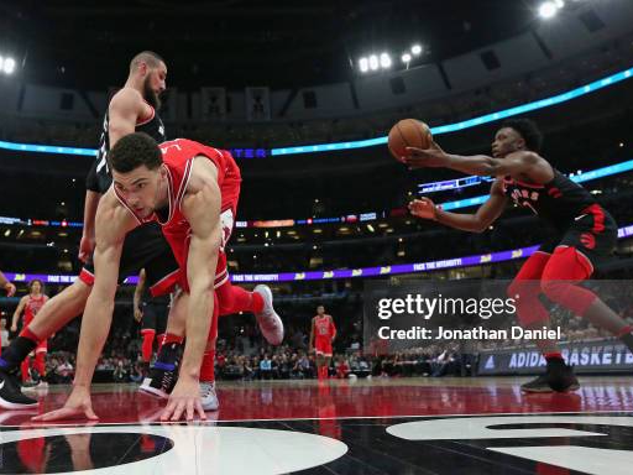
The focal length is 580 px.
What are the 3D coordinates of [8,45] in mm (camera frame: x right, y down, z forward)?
(-14251, -8884, 26469)

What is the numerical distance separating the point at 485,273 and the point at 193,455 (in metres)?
28.6

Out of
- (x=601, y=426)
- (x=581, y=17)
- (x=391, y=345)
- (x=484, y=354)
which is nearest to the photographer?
(x=601, y=426)

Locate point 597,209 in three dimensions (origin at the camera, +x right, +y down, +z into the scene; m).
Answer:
(2.04, -0.20, 4.31)

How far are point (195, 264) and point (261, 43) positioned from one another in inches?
1106

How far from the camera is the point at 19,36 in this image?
86.1 ft

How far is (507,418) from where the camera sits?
2.46 m

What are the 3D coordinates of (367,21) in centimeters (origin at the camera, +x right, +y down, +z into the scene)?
(239, -1008, 2739)

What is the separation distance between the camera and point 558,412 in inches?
106

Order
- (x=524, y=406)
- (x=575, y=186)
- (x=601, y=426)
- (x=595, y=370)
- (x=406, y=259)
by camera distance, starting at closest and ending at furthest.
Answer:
(x=601, y=426)
(x=524, y=406)
(x=575, y=186)
(x=595, y=370)
(x=406, y=259)

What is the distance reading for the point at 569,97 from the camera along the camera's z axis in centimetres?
2492

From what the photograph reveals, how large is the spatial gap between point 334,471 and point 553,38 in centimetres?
2799

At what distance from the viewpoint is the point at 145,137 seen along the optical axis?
2.17 m

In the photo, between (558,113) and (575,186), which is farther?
(558,113)

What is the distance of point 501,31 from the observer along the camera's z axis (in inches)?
1064

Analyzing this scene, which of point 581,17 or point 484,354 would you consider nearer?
point 484,354

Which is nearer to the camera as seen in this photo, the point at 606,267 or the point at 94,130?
the point at 606,267

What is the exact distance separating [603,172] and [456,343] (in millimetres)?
11482

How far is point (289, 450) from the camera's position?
1.60m

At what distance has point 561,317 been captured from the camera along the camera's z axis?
15588 mm

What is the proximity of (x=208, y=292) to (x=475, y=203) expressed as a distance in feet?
92.0

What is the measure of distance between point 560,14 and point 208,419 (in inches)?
1044

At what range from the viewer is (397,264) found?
1213 inches
